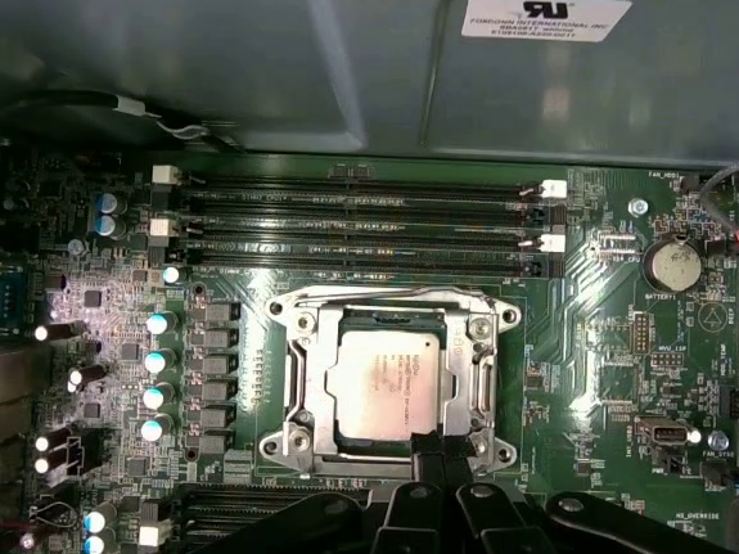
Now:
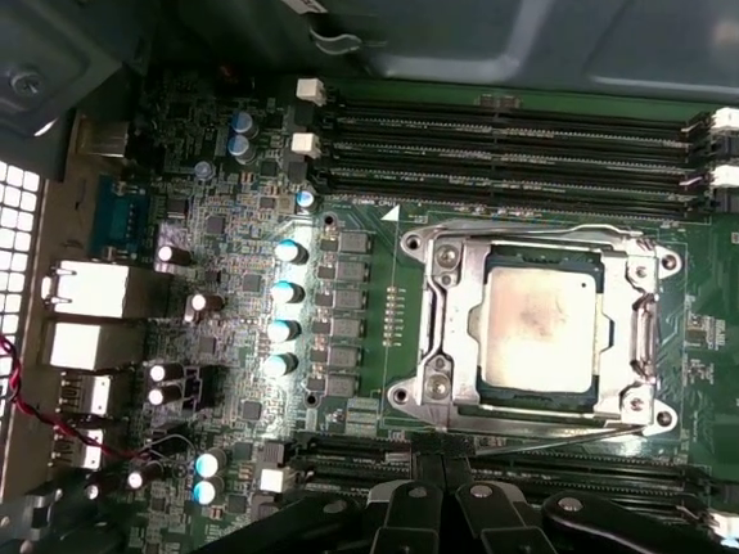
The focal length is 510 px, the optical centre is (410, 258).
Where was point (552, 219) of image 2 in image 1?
[403, 280]
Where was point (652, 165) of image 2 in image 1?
[493, 227]
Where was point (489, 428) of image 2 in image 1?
[351, 472]
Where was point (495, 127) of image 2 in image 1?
[349, 196]
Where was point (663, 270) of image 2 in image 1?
[504, 324]
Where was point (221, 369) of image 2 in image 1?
[107, 431]
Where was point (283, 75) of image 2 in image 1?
[149, 150]
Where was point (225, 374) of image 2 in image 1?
[111, 436]
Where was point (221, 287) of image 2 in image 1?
[102, 356]
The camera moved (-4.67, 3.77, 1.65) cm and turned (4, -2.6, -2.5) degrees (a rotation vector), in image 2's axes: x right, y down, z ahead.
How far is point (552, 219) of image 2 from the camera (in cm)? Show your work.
Same point in image 1: (403, 280)
Lens distortion: small
Without the rotation = (403, 280) rotated by (-4, 2.6, 2.5) degrees = (424, 316)
Shift in x = 424 - 552 = -128 px
Pixels from centre = 424 - 410 = 14 px
Depth = (focal length · move right - pixels from centre · move ahead) / shift = (510 · (-4.67) - 14 · 1.65) / (-128) = (-2381.7 - 23.1) / (-128) = -2404.8 / (-128) = 18.8 cm
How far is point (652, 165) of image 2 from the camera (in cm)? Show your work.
Same point in image 1: (493, 227)
Lens distortion: small
Without the rotation = (493, 227) rotated by (-4, 2.6, 2.5) degrees = (517, 267)
Shift in x = 517 - 652 = -135 px
Pixels from centre = 517 - 410 = 107 px
Depth = (focal length · move right - pixels from centre · move ahead) / shift = (510 · (-4.67) - 107 · 1.65) / (-135) = (-2381.7 - 176.55) / (-135) = -2558.25 / (-135) = 18.9 cm
